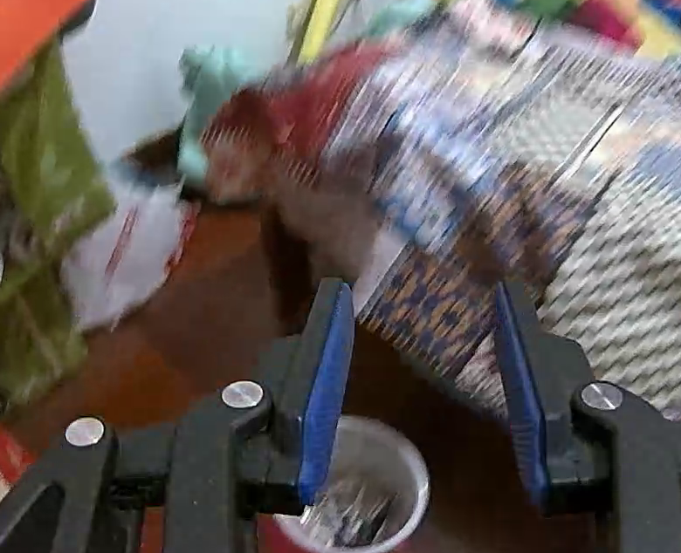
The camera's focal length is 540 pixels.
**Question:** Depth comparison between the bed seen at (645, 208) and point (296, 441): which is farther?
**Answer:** the bed seen at (645, 208)

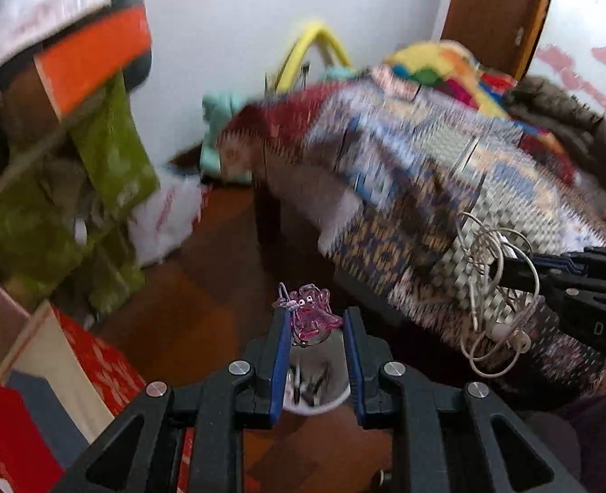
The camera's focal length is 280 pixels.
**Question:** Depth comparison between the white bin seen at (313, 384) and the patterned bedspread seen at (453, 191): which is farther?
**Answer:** the white bin

